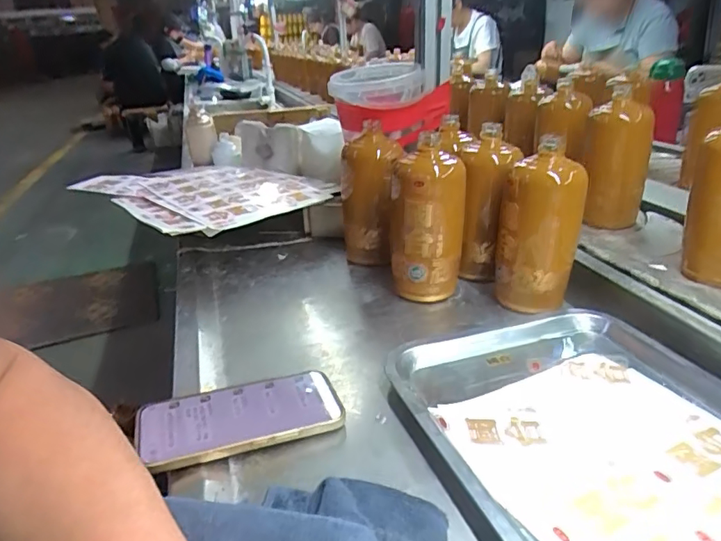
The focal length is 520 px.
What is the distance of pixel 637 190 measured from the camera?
77.1 cm

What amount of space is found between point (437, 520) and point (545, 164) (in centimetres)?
37.6

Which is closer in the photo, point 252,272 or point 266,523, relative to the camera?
point 266,523

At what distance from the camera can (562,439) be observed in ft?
1.33

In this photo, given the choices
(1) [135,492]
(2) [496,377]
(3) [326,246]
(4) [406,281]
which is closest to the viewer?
(1) [135,492]

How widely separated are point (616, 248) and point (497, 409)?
0.37 meters

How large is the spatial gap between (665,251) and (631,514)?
461 mm

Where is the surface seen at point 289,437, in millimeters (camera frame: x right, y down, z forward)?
(-55, 129, 400)

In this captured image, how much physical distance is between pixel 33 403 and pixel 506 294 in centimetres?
46.9

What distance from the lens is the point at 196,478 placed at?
37.6cm

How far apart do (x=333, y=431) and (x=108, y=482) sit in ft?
0.61

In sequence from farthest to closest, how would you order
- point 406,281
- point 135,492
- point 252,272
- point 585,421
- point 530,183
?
point 252,272, point 406,281, point 530,183, point 585,421, point 135,492

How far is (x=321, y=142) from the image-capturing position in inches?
34.52

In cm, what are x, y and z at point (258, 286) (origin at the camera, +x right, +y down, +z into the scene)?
(-13.2, 2.1, 66.7)

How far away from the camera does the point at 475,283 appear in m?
0.65

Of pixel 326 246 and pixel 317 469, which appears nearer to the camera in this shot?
pixel 317 469

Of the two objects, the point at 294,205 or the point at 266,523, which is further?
the point at 294,205

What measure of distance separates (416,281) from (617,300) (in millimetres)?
215

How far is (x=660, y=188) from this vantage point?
935 millimetres

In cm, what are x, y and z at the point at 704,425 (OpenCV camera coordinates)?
(27.6, 12.4, 41.5)

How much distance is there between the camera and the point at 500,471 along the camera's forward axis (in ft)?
1.22

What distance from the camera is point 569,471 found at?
37.7 centimetres

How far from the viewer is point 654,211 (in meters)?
0.79
